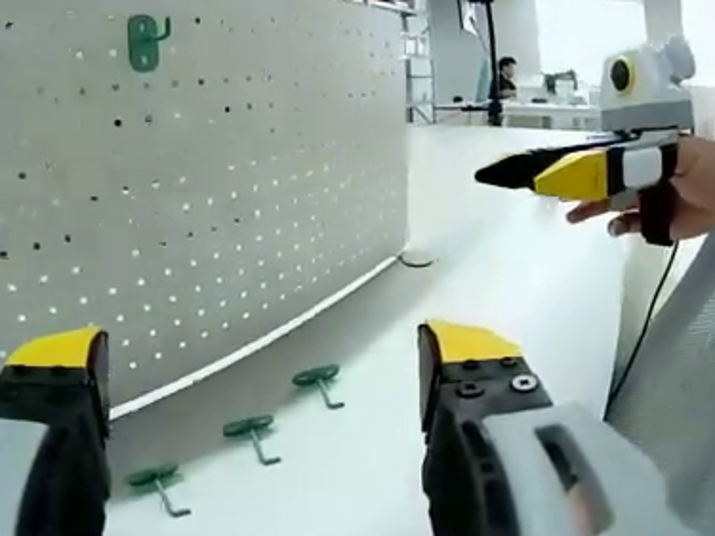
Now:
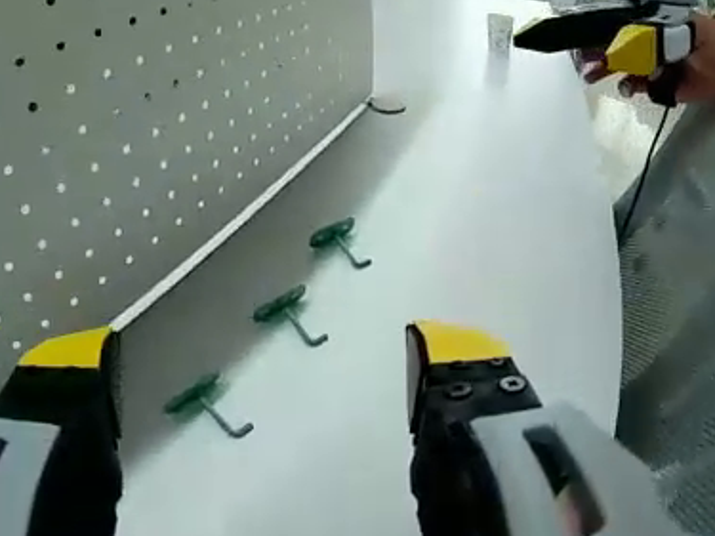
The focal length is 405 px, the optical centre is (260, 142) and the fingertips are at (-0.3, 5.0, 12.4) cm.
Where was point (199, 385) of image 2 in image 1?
[159, 470]
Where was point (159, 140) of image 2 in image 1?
[170, 278]
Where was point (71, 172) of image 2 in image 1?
[94, 291]
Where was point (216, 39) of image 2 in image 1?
[231, 201]
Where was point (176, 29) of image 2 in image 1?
[195, 191]
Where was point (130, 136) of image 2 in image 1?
[145, 272]
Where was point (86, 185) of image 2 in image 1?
[105, 303]
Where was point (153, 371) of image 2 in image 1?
[128, 454]
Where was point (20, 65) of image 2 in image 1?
[61, 204]
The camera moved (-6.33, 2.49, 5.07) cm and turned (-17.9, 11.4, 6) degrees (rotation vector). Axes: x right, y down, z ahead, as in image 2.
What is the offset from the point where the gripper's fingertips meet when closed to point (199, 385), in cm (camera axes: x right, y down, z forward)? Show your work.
In image 1: (159, 470)
Lens distortion: too large to triangulate
Depth ≈ 21.2 cm
Right of the camera ≈ -3.7 cm
Down from the camera ≈ 14.7 cm
From the fingertips = (right, down, depth) - fingertips = (-3.7, 14.7, 21.2) - (-0.3, 5.0, 12.4) = (-3.4, 9.7, 8.8) cm
Would the fingertips close on that exact spot? no
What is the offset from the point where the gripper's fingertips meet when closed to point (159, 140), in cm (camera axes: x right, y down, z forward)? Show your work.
In image 1: (170, 278)
Lens distortion: small
Without the rotation = (170, 278) rotated by (17.9, -11.4, -6) degrees = (97, 163)
Shift in x = 97 - 159 = -62 px
Pixels from centre = 97 - 260 = -163 px
Depth = (focal length * move right - pixels from centre * move ahead) / shift = (405 * (-6.33) - (-163) * 5.07) / (-62) = (-2563.65 - (-826.41)) / (-62) = -1737.24 / (-62) = 28.0 cm
Right of the camera ≈ -7.1 cm
Down from the camera ≈ -0.2 cm
From the fingertips = (right, down, depth) - fingertips = (-7.1, -0.2, 28.0) - (-0.3, 5.0, 12.4) = (-6.8, -5.2, 15.6) cm
Would the fingertips close on that exact spot? no
